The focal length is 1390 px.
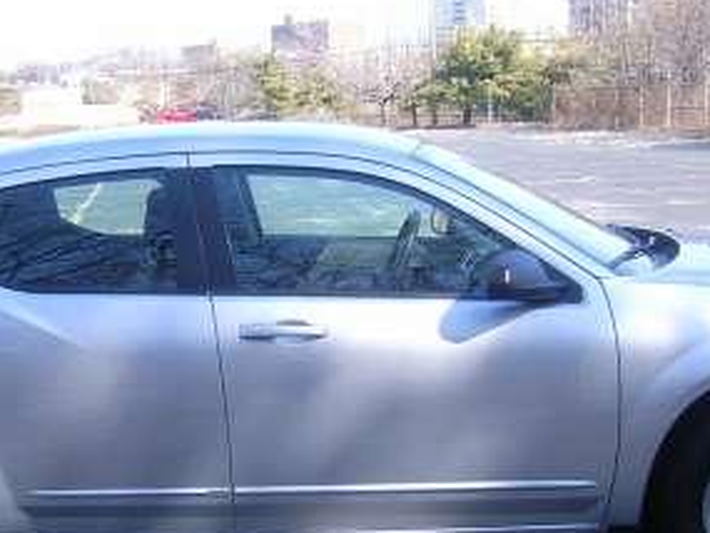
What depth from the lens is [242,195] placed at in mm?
4738

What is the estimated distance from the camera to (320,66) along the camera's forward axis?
6965 centimetres

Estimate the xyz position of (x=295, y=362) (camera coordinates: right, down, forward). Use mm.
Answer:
(-190, 304, 4400)

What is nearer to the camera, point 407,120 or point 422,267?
point 422,267

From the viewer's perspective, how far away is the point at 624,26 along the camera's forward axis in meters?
61.1

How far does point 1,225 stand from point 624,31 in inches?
2279

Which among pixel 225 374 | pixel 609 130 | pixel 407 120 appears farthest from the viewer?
pixel 407 120

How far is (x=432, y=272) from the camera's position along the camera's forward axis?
4.56 m

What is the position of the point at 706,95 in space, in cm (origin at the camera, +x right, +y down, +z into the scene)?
(1133, -547, 4634)

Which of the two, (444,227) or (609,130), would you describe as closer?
(444,227)

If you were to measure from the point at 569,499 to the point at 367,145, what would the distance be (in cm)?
137

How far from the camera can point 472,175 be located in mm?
4879

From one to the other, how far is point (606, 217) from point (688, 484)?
13.9 meters

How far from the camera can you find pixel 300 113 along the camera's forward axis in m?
52.2

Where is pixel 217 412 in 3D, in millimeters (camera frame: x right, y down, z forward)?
(-437, 465, 4404)

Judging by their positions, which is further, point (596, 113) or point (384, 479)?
point (596, 113)

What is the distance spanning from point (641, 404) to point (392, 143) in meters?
1.30

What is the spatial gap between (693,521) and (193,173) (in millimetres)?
2000

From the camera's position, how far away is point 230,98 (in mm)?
59668

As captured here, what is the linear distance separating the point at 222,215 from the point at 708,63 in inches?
2178

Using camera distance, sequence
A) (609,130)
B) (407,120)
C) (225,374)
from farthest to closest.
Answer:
(407,120), (609,130), (225,374)

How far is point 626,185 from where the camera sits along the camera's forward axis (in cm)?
2458

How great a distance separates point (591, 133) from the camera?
50948 millimetres
